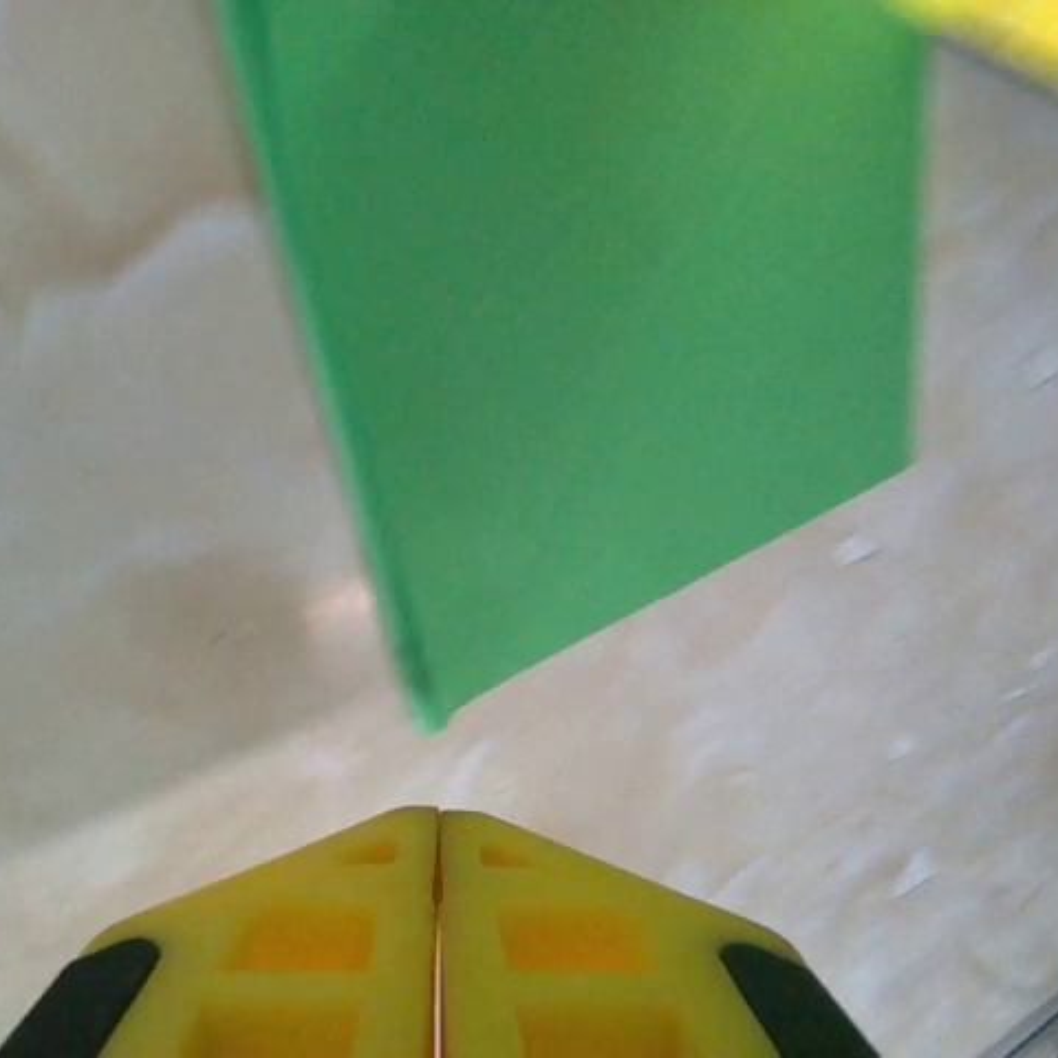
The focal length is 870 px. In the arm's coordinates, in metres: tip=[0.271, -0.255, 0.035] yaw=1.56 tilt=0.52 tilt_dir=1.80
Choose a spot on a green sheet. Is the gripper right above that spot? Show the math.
Green sheet: pixel (596, 232)
Where the gripper would land: (356, 751)
Gap right in the image: about 0.031 m
Gap up in the image: about 0.063 m
Image right, in the arm's axes = (cos(yaw), sin(yaw)) = (cos(1.56), sin(1.56)) = (0.011, 1.000)
Image up, in the arm's axes = (-sin(yaw), cos(yaw)) = (-1.000, 0.011)
Move = gap right * image right + gap up * image up = 0.031 * (0.011, 1.000) + 0.063 * (-1.000, 0.011) = (-0.063, 0.032) m
New position = tip + move = (0.271, -0.255) + (-0.063, 0.032) = (0.208, -0.223) m
Distance to move = sqrt((-0.063)^2 + 0.032^2) = 0.071 m
Lined up (within 0.02 m)? 0.071 >= 0.02, so no
